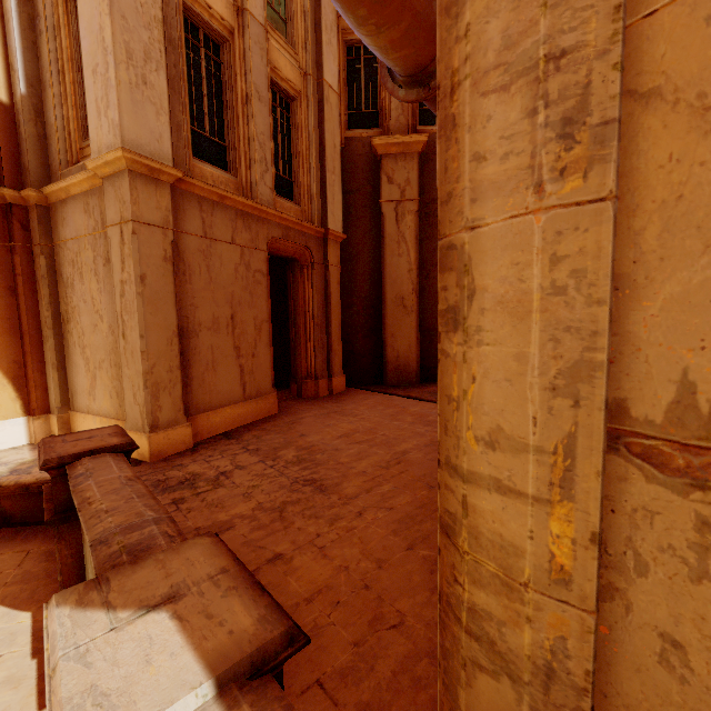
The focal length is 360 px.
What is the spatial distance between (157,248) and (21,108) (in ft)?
12.9

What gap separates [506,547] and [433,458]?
16.2ft

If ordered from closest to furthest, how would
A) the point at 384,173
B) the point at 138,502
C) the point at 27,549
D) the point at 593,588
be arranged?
the point at 593,588
the point at 138,502
the point at 27,549
the point at 384,173

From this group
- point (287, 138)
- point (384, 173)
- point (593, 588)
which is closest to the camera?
point (593, 588)

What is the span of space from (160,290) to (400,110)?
943 cm

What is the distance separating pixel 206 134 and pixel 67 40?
8.52ft

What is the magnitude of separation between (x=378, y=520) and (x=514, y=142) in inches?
149

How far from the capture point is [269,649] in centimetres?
102

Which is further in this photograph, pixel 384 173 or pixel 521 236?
pixel 384 173

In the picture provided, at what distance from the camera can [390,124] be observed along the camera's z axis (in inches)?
430

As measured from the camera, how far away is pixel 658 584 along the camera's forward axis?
615 millimetres

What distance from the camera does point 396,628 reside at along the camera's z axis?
246 centimetres

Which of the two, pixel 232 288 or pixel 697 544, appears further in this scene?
pixel 232 288

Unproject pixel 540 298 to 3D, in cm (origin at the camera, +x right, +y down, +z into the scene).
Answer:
(33, -10, 63)

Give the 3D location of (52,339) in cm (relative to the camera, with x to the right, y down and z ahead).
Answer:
(-578, -31, 679)

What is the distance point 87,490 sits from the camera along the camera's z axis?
211 centimetres

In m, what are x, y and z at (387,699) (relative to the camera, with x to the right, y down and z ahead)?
(0.18, 1.93, 2.00)

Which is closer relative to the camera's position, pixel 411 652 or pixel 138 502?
pixel 138 502

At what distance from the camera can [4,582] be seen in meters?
4.20

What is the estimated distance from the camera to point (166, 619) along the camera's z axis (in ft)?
3.66

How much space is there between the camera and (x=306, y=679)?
2.12m

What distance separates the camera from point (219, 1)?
6.87 metres

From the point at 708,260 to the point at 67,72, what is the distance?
31.0 ft
